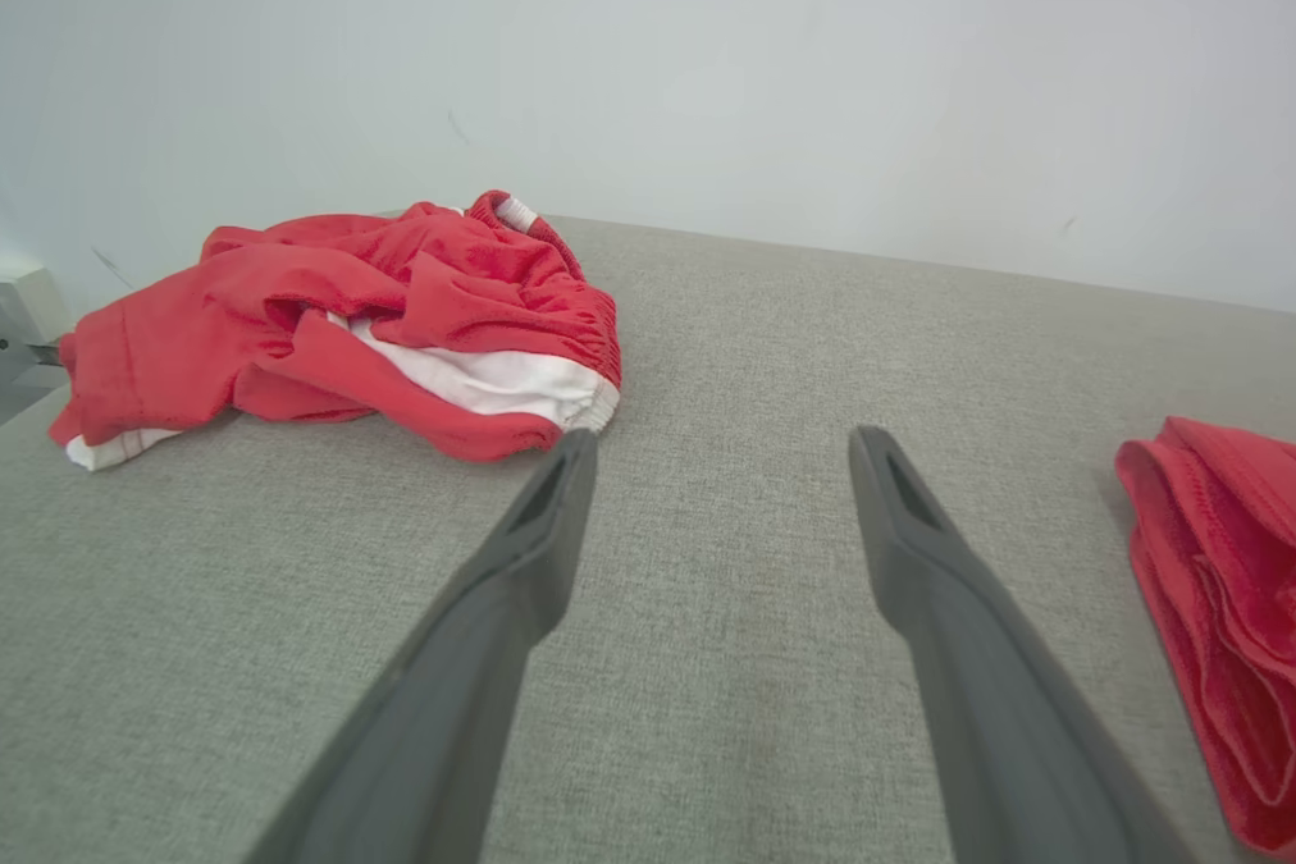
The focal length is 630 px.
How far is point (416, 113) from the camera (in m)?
0.56
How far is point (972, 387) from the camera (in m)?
0.29
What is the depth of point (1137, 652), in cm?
19.1
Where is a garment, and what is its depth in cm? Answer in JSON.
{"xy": [427, 318], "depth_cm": 21.6}
